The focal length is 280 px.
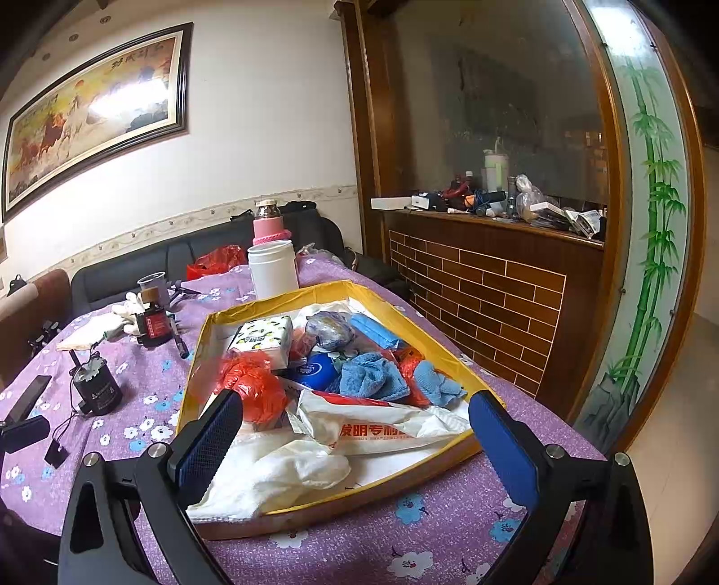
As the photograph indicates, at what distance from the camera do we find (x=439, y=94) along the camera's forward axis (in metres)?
0.99

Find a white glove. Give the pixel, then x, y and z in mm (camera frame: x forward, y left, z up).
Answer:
(126,310), at (422, 470, 1)

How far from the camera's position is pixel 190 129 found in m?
1.27

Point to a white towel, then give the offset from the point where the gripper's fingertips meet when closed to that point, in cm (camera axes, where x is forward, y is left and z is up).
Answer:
[279,472], offset (0.3, 4.4, -5.4)

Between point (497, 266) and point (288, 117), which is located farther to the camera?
point (288, 117)

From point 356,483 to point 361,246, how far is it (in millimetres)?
1934

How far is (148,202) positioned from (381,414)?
1953 mm

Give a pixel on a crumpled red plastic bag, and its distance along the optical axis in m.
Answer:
(252, 383), 0.174 m

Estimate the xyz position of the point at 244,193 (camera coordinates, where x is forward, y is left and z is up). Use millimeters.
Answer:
(1599, 728, 771)

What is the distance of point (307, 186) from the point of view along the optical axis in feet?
5.75

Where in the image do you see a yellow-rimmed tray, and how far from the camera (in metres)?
(198,361), 0.266 metres

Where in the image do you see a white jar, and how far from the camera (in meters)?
(272, 269), 0.446 meters

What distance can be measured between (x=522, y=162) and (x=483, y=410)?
1025 millimetres

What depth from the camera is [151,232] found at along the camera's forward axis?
55.12 inches

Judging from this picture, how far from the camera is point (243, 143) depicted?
1.47 metres

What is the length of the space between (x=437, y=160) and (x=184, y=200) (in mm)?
1543

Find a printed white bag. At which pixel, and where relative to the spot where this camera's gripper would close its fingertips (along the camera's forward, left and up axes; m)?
[372,427], offset (0.042, -0.011, -0.040)

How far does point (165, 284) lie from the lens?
1.593 feet

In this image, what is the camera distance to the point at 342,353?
0.901ft

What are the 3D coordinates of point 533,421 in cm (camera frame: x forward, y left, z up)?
(18.4, -15.0, -9.3)

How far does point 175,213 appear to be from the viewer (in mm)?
1439

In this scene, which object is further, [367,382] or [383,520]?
[367,382]

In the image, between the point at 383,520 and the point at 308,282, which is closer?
the point at 383,520
